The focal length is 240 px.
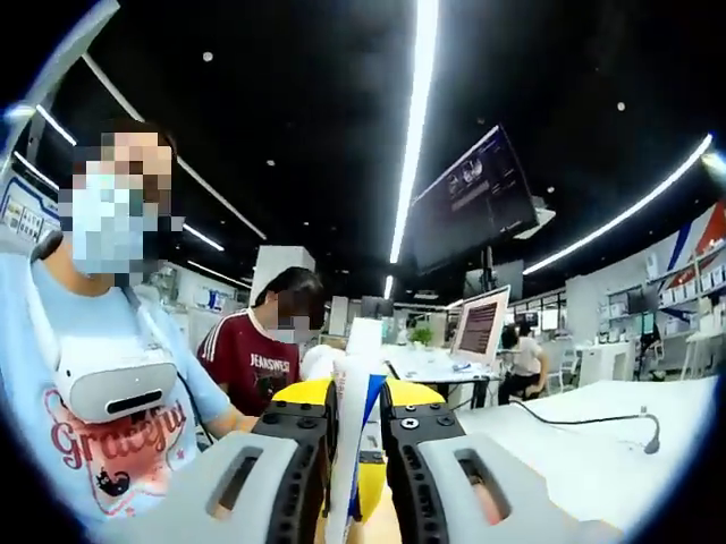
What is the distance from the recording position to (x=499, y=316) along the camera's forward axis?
576 mm

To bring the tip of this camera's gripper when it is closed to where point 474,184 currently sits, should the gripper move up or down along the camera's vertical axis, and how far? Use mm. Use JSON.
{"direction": "up", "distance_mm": 344}

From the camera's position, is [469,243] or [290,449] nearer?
[290,449]

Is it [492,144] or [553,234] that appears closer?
[492,144]

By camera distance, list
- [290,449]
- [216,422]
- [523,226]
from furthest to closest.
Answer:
[523,226]
[216,422]
[290,449]

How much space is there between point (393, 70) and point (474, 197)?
62.89 inches

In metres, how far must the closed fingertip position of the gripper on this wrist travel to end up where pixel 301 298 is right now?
0.554

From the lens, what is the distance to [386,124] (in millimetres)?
2026

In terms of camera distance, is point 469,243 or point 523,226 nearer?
point 523,226

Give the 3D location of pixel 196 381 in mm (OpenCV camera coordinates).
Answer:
(-278, 187, 307)

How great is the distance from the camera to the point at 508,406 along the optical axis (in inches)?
21.22

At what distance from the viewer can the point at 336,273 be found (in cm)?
594.4

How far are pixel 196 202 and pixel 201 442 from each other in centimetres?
453.2

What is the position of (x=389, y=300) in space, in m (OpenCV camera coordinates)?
(0.549, 0.547, 4.448)

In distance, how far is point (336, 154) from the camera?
2.522 meters

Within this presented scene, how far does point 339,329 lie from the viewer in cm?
580.5

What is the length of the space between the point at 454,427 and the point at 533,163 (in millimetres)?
3062

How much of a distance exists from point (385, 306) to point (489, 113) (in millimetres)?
3578

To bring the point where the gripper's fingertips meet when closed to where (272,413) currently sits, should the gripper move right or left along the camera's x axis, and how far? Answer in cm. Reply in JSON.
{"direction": "left", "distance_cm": 4.2}

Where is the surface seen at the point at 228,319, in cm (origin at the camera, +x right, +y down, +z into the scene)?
(-40.2, 14.5, 64.5)

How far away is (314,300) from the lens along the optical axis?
0.671 m

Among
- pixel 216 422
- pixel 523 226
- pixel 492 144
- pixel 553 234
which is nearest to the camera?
pixel 216 422

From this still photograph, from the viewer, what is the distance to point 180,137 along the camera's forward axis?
2045 mm

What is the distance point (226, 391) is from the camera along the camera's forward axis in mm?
547

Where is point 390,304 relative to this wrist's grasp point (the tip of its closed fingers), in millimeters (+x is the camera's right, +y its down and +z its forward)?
(558, 554, 4305)

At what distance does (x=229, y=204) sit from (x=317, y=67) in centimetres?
293.1

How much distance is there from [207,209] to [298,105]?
3.033 metres
